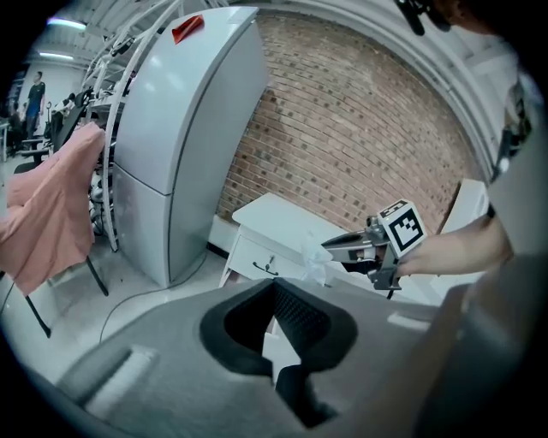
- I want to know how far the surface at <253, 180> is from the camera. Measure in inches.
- From the lens, the surface at <253, 180> is about 38.3 in away.
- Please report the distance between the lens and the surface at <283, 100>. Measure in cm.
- Looking through the camera, the surface at <283, 100> is about 75.5 cm away.
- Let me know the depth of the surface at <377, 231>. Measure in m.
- The estimated depth of the surface at <377, 231> from the camera is 0.195 m.
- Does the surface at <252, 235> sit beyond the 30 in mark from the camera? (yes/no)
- No
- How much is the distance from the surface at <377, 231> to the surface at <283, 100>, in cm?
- The distance from the surface at <377, 231> to the surface at <283, 100> is 105.1 cm.
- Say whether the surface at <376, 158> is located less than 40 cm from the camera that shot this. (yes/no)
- No
